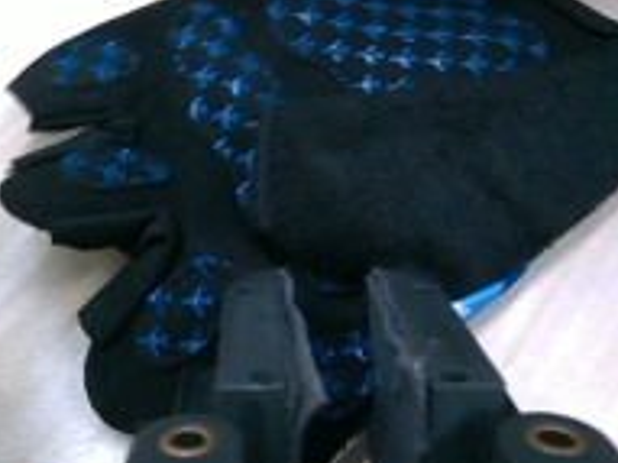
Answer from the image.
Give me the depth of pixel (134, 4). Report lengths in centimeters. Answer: About 15.1 cm
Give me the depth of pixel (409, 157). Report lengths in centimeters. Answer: About 10.6 cm
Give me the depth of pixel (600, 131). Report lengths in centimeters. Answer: About 12.9 cm
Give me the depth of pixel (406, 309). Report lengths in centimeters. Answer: About 8.2 cm
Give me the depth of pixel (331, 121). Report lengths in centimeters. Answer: About 10.9 cm
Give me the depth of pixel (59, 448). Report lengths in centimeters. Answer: About 10.3 cm
